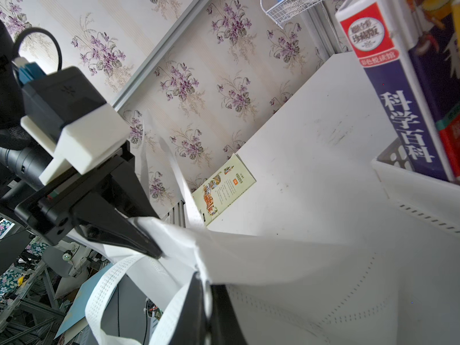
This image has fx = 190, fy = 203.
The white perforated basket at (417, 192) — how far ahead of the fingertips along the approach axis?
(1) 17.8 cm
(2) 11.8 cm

2

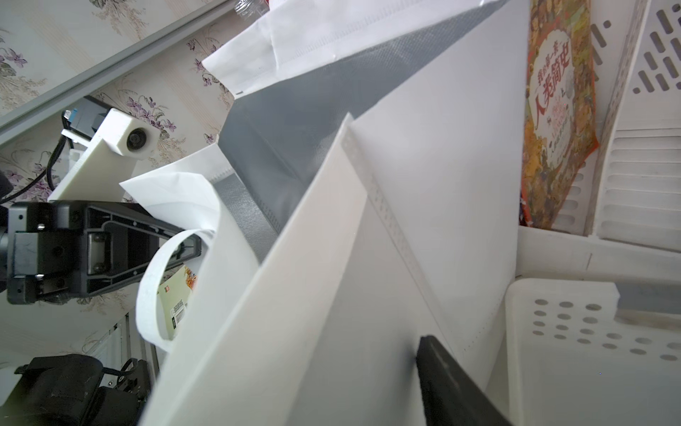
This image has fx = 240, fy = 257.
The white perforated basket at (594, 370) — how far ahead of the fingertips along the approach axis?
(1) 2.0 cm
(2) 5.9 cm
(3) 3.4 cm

2

